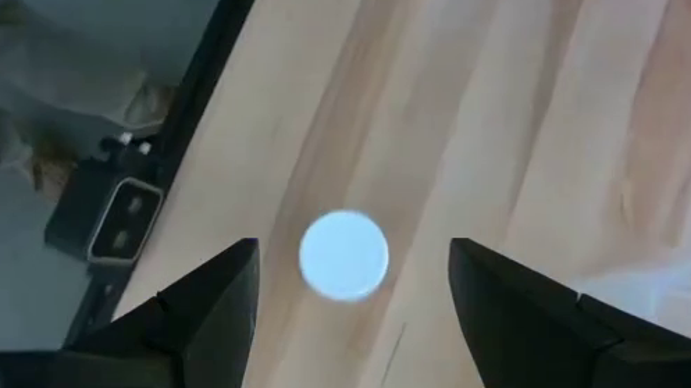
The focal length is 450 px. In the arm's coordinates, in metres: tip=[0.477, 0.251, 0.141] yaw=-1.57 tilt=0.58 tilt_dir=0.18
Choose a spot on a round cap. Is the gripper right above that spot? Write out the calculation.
Round cap: at (344, 248)
Going straight down, the gripper lands at: (368, 272)
Error right in the image ≈ -0.010 m
Error up in the image ≈ 0.009 m
Image right, in the arm's axes = (cos(yaw), sin(yaw)) = (cos(-1.57), sin(-1.57)) = (0.001, -1.000)
Image up, in the arm's axes = (-sin(yaw), cos(yaw)) = (1.000, 0.001)
Move = error right × image right + error up × image up = -0.010 × (0.001, -1.000) + 0.009 × (1.000, 0.001) = (0.009, 0.010) m
Target = tip + move = (0.477, 0.251) + (0.009, 0.010) = (0.486, 0.261) m
Length of the move = √(0.009² + 0.010²) = 0.013 m
Lined up (within 0.02 m)? 0.013 < 0.02, so yes
